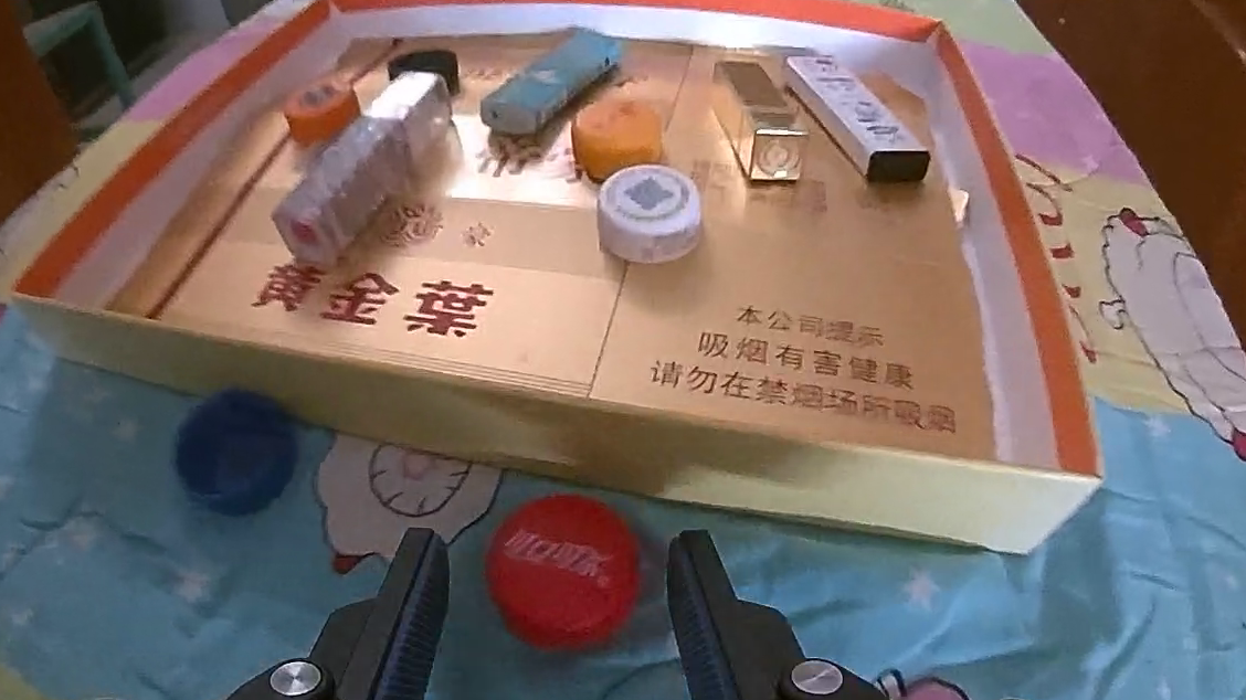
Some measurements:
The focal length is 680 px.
If the white cap located at [652, 210] gets picked up only if it is not farther from the camera than the red cap located at [560, 569], does the white cap located at [652, 210] get picked up?
Answer: no
If the shallow orange-rimmed cardboard tray located at [848, 359] were slid sideways to the farther side edge of the photo, which edge would it reach, left or right?
Answer: left
If the two objects were actually the same size, which would look smaller in the image, the white cap located at [652, 210] or the red cap located at [560, 569]?
Answer: the white cap
